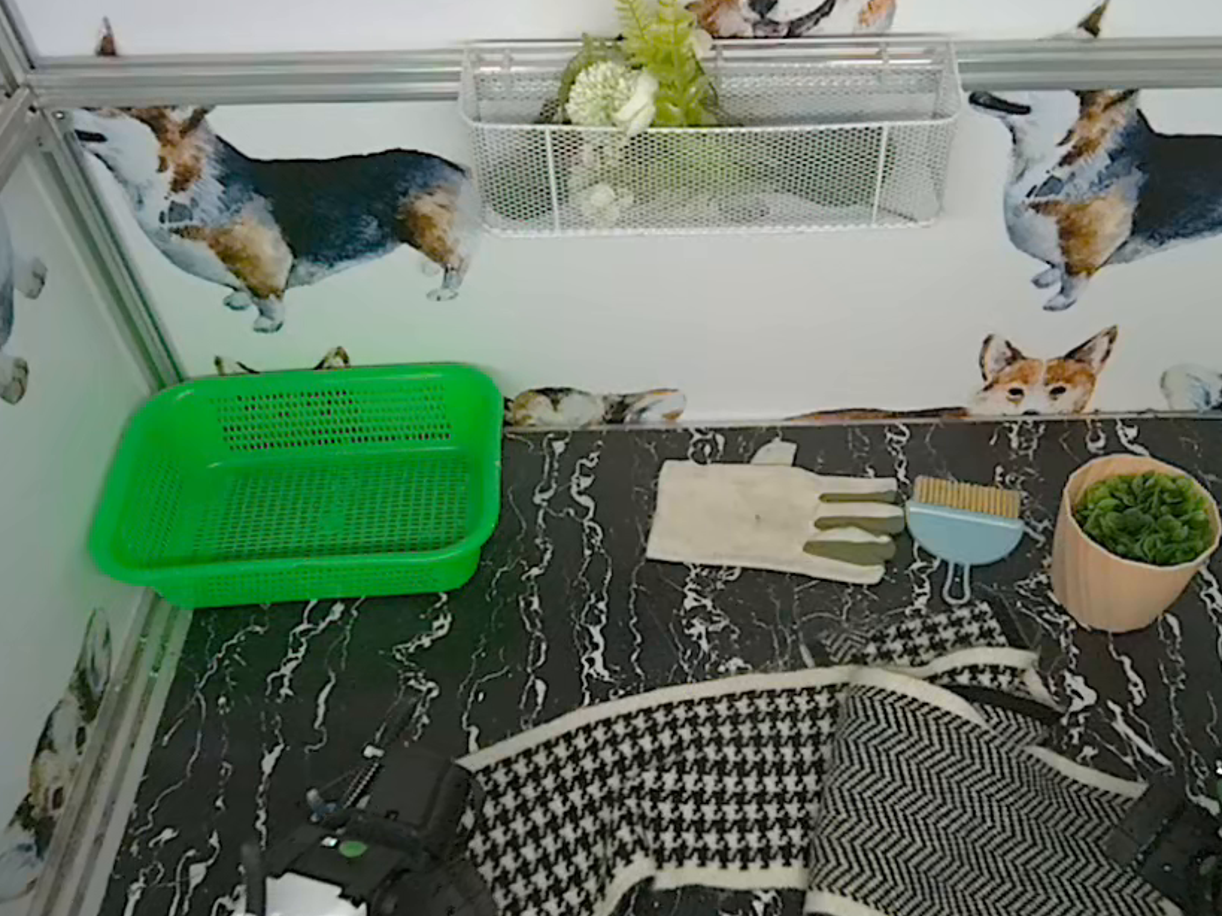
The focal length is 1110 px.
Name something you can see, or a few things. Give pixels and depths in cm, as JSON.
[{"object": "artificial fern and white flowers", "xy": [646, 82], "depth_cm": 82.8}, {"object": "green plastic basket", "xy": [215, 487], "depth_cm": 118.5}]
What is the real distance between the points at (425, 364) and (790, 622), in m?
0.474
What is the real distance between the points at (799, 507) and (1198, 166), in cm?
50.0
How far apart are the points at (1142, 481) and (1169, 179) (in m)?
0.291
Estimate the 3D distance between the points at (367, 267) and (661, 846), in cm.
63.2
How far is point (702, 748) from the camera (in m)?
0.972
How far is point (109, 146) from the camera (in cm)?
100.6
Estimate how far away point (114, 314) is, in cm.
110.0
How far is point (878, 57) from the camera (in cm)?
93.5
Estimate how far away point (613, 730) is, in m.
0.994
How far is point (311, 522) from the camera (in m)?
1.161
